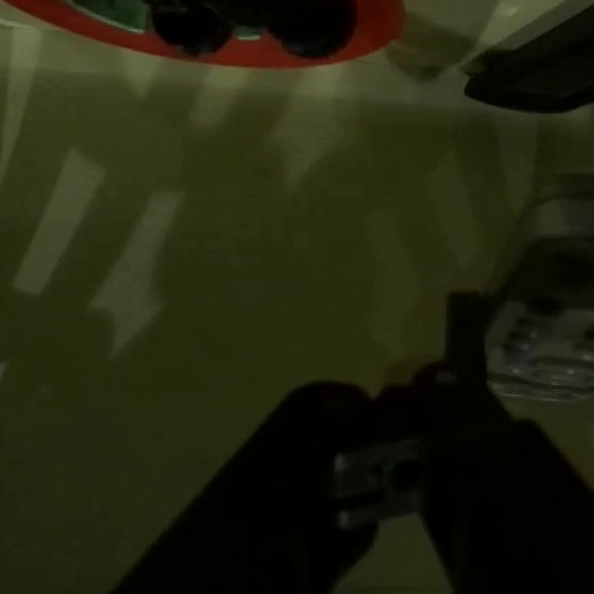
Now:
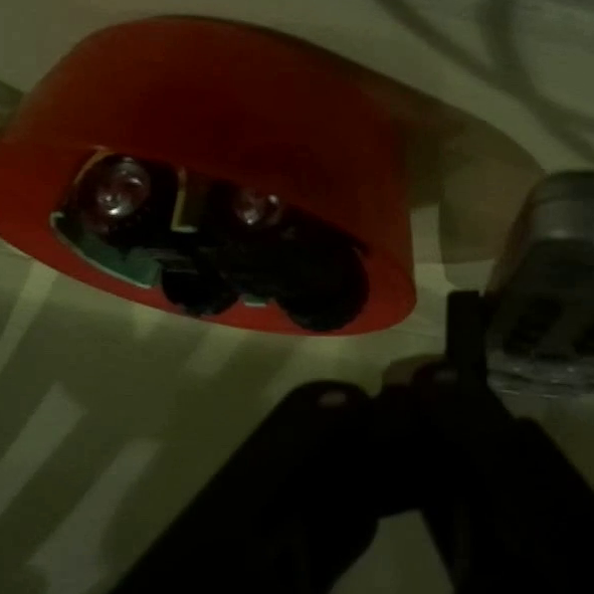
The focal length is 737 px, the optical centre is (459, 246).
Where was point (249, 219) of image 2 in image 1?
out of view
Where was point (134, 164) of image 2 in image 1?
out of view
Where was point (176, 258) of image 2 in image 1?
out of view
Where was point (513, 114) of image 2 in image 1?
out of view
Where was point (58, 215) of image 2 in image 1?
out of view
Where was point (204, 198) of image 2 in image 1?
out of view
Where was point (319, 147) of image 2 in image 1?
out of view
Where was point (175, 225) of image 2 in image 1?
out of view
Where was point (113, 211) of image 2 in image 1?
out of view
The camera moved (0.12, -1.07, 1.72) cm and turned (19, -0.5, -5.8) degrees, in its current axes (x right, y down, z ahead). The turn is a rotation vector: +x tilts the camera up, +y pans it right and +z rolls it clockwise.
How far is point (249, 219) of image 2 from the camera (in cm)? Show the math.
Match in image 1: out of view, so can't triangulate
Depth by eye ≈ 18.0 cm
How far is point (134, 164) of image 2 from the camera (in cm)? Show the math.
Match in image 1: out of view, so can't triangulate
Depth by eye ≈ 18.8 cm
